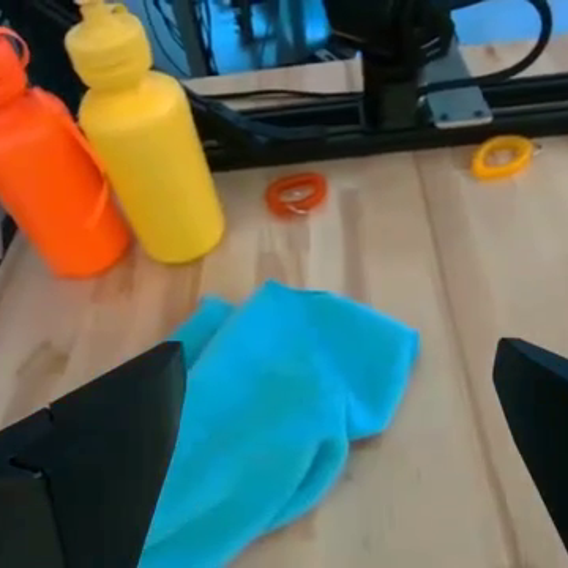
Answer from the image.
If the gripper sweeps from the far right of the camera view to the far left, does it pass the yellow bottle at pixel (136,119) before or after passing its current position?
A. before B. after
B. after
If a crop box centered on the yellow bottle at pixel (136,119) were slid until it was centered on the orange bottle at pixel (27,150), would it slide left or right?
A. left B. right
A. left
